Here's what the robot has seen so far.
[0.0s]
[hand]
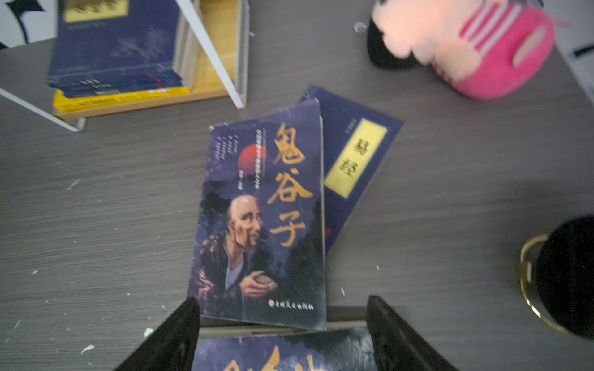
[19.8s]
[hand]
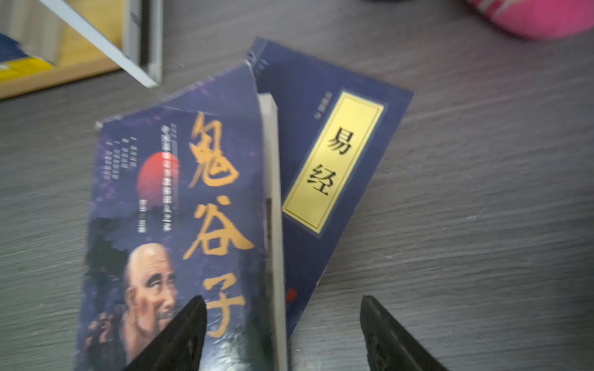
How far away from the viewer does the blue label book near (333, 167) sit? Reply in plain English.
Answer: Looks like 14 cm.
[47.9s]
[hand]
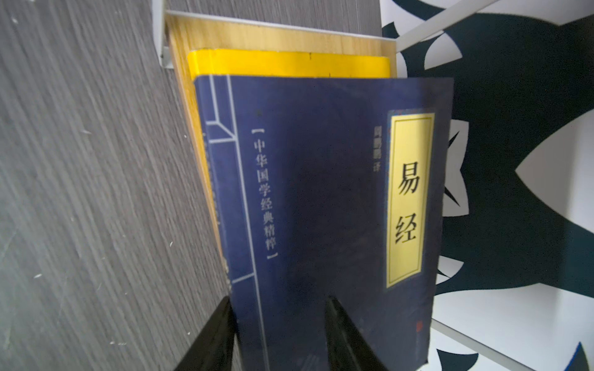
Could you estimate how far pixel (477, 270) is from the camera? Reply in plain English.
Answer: It's roughly 27 cm from the lens.
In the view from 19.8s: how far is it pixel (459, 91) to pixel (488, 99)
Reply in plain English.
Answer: Looks like 2 cm.
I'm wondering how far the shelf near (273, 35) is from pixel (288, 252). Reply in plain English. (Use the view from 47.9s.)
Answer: Somewhere around 12 cm.
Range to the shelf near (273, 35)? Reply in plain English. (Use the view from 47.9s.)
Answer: Its depth is about 13 cm.
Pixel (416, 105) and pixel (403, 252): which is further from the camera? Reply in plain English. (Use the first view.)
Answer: Farther: pixel (416, 105)
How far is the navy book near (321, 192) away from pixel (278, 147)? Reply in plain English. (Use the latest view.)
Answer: Roughly 3 cm.
